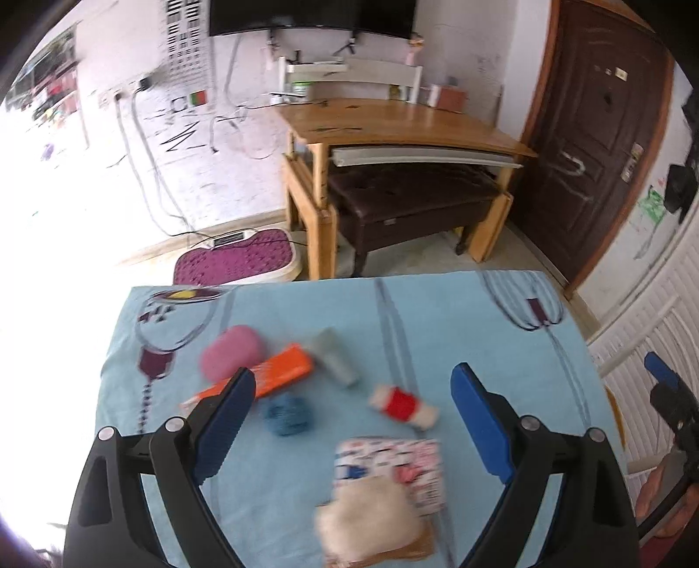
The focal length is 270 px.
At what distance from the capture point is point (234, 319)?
24.6cm

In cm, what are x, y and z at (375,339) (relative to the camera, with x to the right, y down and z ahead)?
(2.3, 3.8, 24.7)

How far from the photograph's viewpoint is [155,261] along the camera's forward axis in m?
1.273

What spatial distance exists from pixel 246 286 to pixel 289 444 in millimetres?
169

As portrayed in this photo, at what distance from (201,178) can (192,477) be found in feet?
4.822

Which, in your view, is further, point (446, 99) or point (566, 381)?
point (446, 99)

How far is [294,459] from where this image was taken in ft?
0.570

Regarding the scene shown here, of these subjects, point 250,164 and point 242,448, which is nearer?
point 242,448

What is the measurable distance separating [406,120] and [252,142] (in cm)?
74.8

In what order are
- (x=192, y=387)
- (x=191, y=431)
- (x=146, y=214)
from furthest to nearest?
1. (x=146, y=214)
2. (x=192, y=387)
3. (x=191, y=431)

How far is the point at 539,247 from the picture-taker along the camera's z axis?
158.1 cm

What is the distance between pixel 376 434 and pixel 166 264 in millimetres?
1550

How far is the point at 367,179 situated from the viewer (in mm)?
1001

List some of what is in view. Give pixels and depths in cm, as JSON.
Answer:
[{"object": "long orange carton", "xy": [267, 378], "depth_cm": 19.5}, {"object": "fluffy white wad", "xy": [371, 520], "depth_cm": 11.2}, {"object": "table", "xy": [437, 315], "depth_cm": 27.0}, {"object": "crumpled blue wad", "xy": [288, 413], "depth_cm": 17.6}]

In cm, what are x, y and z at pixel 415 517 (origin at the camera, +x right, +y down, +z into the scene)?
(3.9, 13.1, 11.7)

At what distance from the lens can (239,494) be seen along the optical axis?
149mm

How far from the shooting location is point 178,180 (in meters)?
1.077

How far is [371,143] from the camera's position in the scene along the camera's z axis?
76.3cm
